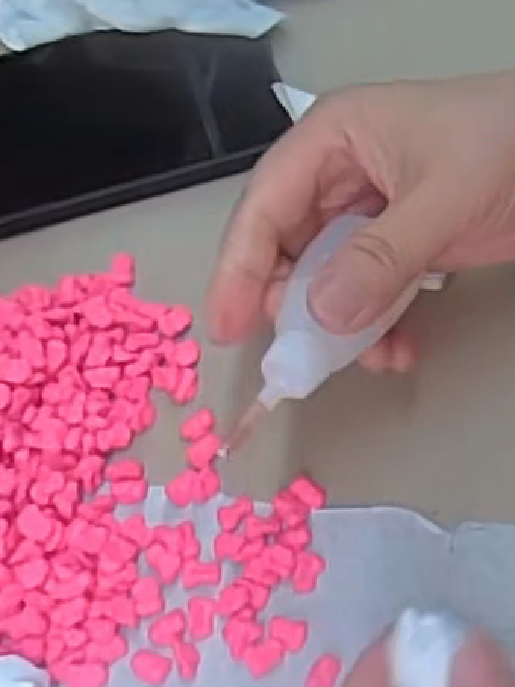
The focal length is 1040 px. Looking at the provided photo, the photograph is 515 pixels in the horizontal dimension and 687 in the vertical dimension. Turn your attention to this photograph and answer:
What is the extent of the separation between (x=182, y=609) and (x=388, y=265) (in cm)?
12.8

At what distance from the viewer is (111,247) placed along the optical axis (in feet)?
1.32

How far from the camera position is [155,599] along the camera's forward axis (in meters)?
0.33

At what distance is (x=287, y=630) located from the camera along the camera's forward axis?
12.54 inches

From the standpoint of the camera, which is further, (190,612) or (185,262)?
(185,262)

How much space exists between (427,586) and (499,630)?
2.5 cm

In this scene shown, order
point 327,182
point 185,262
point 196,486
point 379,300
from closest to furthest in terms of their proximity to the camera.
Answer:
1. point 379,300
2. point 327,182
3. point 196,486
4. point 185,262

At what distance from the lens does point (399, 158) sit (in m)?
0.29

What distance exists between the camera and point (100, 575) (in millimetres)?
328

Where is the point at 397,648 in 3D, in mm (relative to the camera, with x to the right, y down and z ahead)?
(35, 76, 260)

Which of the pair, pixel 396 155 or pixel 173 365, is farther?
pixel 173 365

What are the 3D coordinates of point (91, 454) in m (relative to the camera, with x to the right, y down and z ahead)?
(-0.053, 0.036, 0.348)

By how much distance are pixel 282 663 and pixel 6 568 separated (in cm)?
8.9

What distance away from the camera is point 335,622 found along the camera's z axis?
319mm

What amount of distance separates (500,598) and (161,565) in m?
0.10

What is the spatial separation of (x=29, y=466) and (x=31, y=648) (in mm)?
56

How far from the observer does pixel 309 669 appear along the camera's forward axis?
313 mm

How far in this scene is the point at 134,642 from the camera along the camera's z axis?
32.5cm

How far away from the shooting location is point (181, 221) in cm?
40.3

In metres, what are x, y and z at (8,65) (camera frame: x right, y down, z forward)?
(-0.098, -0.111, 0.428)

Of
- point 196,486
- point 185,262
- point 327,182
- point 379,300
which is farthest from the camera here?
point 185,262

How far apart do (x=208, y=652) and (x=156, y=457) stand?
0.216 feet
